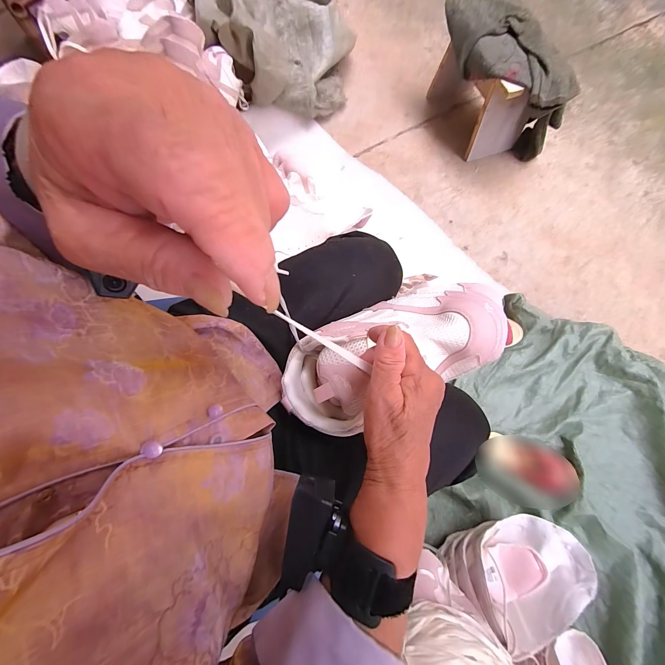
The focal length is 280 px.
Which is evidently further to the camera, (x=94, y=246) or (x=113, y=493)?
(x=113, y=493)

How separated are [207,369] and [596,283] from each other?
3.460 ft

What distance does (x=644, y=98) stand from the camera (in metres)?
0.971

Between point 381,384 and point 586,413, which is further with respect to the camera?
point 586,413

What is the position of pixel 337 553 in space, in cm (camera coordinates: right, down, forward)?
(0.4, 15.0, 19.3)

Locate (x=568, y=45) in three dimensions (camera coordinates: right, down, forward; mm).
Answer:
(876, -1067, 1058)

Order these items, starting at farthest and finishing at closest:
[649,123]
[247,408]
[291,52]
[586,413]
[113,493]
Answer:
[649,123] > [291,52] > [586,413] > [247,408] > [113,493]

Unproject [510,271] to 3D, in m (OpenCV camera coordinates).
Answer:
(0.520, -0.179, 0.830)

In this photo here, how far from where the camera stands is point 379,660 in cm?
15.8

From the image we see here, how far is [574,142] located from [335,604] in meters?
1.364

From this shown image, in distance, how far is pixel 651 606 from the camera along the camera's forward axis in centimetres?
61.9

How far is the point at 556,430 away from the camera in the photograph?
70.2 centimetres

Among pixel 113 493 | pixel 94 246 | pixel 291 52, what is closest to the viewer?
pixel 94 246

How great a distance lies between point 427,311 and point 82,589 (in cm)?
33.9

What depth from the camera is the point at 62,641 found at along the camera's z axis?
5.15 inches

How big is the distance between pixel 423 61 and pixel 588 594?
1.524 metres

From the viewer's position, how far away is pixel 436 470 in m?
0.317

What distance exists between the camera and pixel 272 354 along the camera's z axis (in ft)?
1.144

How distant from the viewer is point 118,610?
147 mm

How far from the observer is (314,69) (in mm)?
889

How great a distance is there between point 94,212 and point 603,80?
1621mm

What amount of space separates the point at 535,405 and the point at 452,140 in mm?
850

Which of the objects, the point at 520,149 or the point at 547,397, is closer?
the point at 547,397
